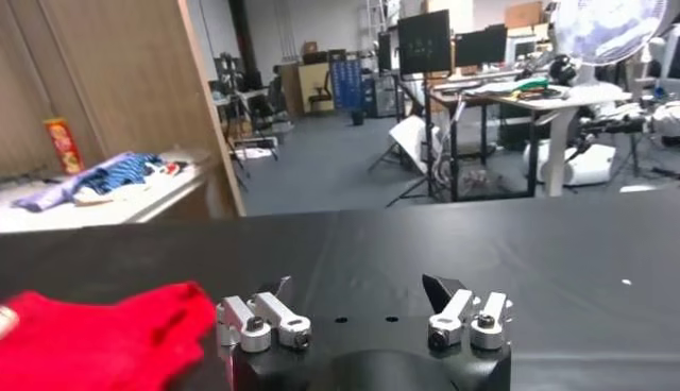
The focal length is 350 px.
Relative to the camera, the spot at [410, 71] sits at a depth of 211.2 cm.
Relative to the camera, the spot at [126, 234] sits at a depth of 69.0 cm.
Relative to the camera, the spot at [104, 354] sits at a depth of 33.2 cm.
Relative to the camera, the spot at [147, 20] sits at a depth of 130.5 cm.
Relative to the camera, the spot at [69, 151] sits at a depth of 131.4 cm.
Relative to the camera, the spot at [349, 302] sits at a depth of 41.3 cm.
